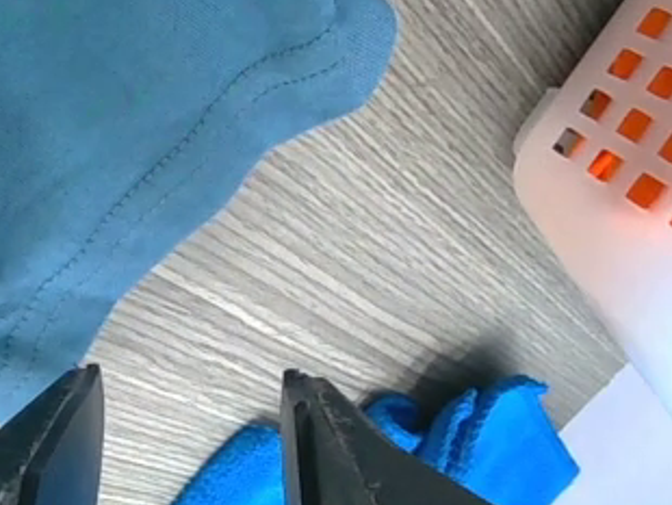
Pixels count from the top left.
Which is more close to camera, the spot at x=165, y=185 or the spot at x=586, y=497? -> The spot at x=165, y=185 is nearer the lens.
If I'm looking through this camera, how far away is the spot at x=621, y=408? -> That's 36.7 cm.
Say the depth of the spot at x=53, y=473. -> Depth: 9.6 cm.
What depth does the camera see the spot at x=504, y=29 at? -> Approximately 21.1 cm.
